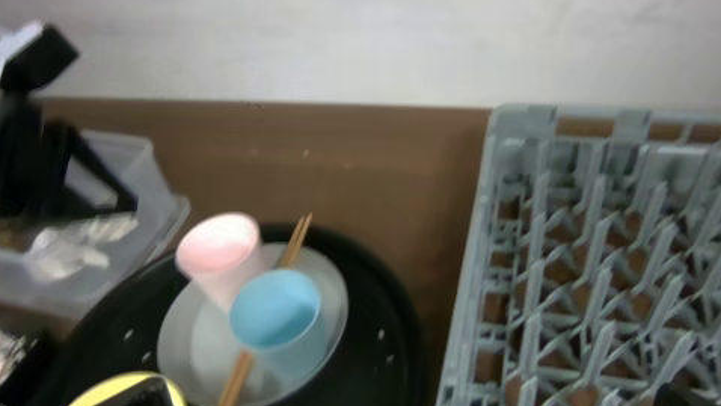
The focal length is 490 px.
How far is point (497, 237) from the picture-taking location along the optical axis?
1.694 feet

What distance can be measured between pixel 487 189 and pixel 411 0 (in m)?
0.318

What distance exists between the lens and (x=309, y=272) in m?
0.528

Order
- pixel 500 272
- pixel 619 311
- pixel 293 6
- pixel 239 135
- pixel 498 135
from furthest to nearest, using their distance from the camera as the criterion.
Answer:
1. pixel 239 135
2. pixel 293 6
3. pixel 498 135
4. pixel 500 272
5. pixel 619 311

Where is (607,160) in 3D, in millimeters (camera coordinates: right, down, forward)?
(284, -49, 542)

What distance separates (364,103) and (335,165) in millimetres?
146

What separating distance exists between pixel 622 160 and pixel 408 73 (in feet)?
1.061

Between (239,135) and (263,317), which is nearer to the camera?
(263,317)

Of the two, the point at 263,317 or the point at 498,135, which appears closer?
the point at 263,317

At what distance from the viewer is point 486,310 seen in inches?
18.37

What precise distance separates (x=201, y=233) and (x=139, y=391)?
0.419 metres

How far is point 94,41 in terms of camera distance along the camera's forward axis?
848 millimetres

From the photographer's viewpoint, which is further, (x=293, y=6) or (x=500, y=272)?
(x=293, y=6)

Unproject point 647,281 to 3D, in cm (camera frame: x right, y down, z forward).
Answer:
(27.1, 7.4, 43.5)

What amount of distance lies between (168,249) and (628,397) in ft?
1.694

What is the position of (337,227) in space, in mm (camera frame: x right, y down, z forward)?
(-27, 29, 594)

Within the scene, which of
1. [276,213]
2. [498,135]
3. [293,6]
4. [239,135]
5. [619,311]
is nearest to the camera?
[619,311]

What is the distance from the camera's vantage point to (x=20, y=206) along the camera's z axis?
29.2 centimetres

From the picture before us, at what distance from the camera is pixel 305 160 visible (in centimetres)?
69.9

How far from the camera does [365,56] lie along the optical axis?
720mm

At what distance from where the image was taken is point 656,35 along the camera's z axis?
0.579 meters

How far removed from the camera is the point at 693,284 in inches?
16.99

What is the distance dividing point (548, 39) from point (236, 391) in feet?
1.806
